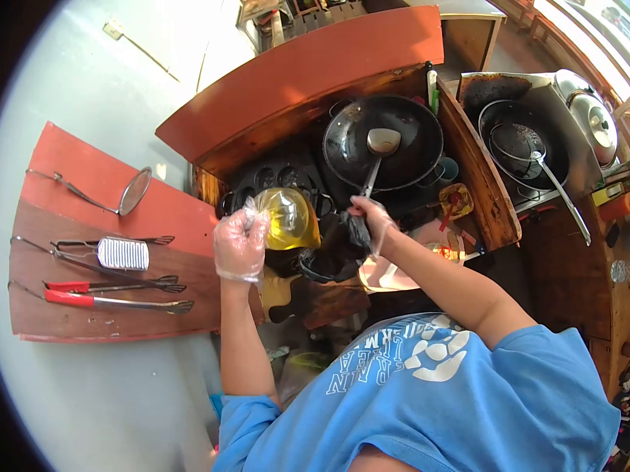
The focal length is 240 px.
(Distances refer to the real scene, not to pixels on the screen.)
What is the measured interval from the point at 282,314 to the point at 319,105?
70.3 cm

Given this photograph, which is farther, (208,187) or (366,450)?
(208,187)

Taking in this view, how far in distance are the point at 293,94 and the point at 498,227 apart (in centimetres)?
67.1

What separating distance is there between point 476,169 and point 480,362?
1.656 feet

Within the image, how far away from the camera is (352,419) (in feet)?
0.66

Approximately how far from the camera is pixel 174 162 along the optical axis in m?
0.74

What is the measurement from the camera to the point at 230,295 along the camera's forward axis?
338 millimetres

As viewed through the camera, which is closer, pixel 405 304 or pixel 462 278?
pixel 462 278

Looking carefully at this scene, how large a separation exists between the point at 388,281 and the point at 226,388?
542 mm

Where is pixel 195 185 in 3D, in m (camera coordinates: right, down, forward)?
(-0.401, -0.166, 0.725)

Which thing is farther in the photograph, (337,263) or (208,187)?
(208,187)

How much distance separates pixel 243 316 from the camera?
351 millimetres

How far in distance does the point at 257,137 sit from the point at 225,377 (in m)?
0.66

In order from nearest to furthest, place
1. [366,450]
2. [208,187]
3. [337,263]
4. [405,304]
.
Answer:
[366,450] → [337,263] → [405,304] → [208,187]

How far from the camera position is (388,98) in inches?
23.96

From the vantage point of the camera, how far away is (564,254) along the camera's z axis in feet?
2.78

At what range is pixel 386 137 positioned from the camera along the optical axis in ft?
2.12

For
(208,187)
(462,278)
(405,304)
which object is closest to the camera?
(462,278)

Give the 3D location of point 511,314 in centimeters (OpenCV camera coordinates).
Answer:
(28.4, 11.5, 25.4)

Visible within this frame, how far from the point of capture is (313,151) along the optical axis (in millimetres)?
729

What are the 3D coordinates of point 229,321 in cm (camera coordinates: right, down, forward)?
(-13.6, 13.0, 34.3)

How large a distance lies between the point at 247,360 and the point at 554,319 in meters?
1.96

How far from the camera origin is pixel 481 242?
61.6 centimetres
